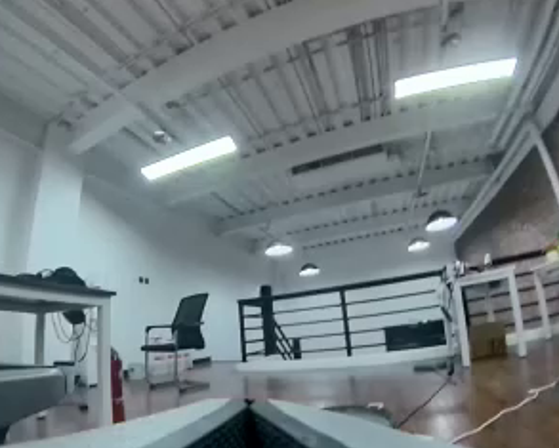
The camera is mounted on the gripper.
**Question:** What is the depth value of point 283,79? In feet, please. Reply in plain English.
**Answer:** I'd say 9.4 feet.

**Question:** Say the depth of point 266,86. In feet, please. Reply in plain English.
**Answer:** Maybe 9.6 feet.

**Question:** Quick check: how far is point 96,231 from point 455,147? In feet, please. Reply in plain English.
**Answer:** 16.3 feet or so.

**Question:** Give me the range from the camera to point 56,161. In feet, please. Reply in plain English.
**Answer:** Around 9.0 feet.

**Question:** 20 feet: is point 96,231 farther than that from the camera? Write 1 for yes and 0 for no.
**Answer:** 0

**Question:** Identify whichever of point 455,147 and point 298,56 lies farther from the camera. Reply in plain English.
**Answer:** Point 455,147 is further.

